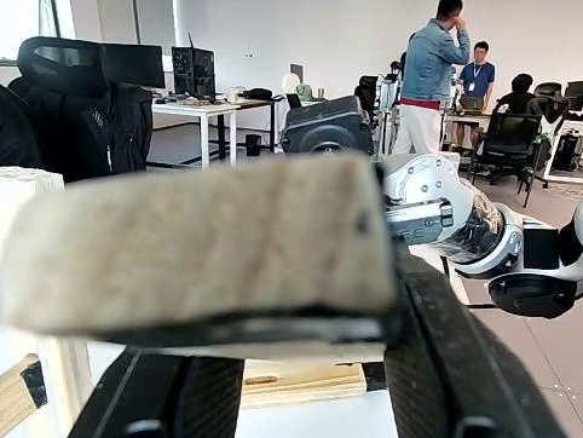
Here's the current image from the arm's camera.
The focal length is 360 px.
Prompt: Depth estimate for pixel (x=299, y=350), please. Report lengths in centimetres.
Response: ~6.5 centimetres.

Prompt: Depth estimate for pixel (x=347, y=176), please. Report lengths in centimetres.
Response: ~6.1 centimetres.

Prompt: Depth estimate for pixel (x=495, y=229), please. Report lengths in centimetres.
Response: ~29.8 centimetres.

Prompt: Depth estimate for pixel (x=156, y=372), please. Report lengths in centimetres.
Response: ~6.0 centimetres.

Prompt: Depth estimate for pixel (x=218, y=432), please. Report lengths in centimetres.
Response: ~6.9 centimetres.

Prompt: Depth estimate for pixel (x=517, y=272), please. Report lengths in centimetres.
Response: ~30.9 centimetres.

